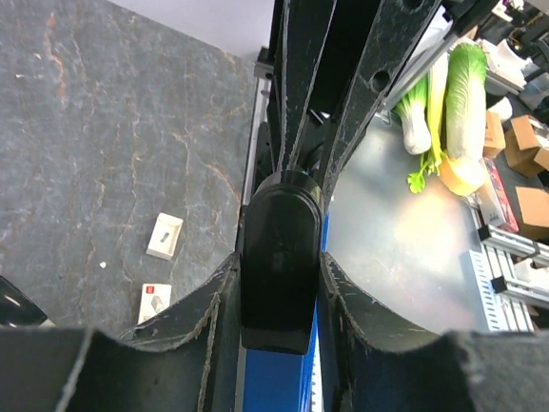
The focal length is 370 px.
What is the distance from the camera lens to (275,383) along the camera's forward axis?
15.0cm

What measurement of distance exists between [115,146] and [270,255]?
446 mm

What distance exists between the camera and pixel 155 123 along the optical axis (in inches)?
21.90

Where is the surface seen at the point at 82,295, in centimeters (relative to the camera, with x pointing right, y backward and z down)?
(-20.5, -39.9, 9.6)

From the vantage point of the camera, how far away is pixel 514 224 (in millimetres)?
759

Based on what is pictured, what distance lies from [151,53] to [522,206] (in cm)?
236.7

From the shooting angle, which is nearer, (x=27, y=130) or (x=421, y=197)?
(x=27, y=130)

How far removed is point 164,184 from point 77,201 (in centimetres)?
10.8

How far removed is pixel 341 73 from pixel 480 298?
641mm

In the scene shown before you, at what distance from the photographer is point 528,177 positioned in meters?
2.865

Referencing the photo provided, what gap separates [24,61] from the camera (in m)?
0.515

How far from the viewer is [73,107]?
1.680 feet

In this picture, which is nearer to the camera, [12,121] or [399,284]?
[12,121]

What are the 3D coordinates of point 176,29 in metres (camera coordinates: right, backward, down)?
(-0.179, -0.688, -0.322)

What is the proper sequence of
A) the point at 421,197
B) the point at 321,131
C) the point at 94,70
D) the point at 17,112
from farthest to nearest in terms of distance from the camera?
1. the point at 421,197
2. the point at 94,70
3. the point at 17,112
4. the point at 321,131

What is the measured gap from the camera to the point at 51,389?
0.031m

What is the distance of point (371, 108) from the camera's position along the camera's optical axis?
165 mm

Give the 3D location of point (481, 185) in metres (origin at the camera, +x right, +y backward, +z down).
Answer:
(0.451, -0.794, -0.045)

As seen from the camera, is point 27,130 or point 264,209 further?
point 27,130

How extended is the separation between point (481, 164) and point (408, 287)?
383 millimetres

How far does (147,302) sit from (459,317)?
504 millimetres

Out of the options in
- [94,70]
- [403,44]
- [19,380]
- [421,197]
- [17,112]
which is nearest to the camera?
[19,380]

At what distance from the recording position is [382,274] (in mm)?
591
